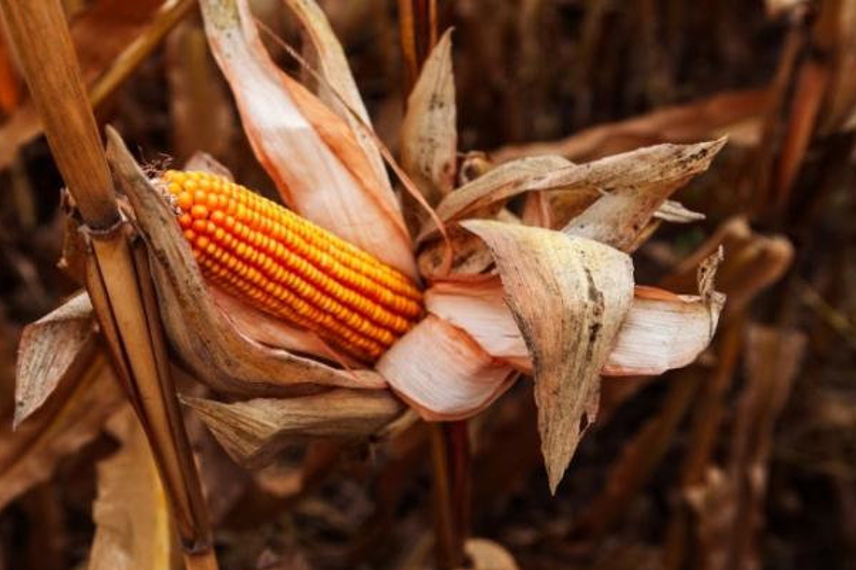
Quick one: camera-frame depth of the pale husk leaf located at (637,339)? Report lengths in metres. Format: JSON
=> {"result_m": 1.019}
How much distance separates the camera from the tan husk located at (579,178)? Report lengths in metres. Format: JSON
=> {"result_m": 1.037}
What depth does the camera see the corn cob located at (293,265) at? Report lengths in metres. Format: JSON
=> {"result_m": 1.011}
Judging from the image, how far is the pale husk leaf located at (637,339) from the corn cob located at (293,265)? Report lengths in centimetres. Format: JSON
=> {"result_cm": 21.1}
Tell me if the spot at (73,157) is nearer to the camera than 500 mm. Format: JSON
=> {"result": false}
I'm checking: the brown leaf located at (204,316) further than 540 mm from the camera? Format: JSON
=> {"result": true}
